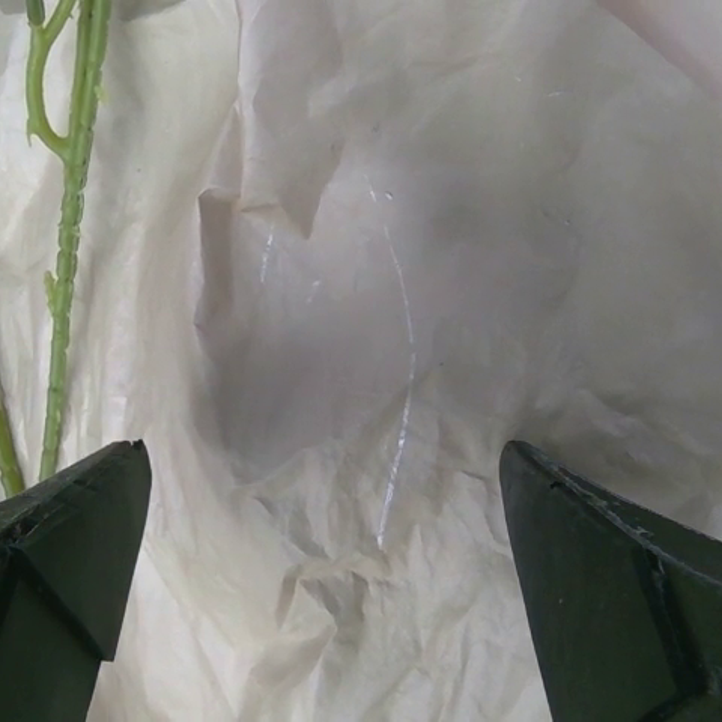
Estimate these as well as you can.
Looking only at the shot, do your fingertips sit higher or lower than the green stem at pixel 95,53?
lower
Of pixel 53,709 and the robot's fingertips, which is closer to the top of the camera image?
the robot's fingertips
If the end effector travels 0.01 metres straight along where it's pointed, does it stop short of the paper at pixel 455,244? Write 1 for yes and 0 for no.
1
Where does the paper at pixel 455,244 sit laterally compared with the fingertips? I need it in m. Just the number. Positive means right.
0.031
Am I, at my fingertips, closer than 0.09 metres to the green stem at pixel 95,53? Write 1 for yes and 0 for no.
0
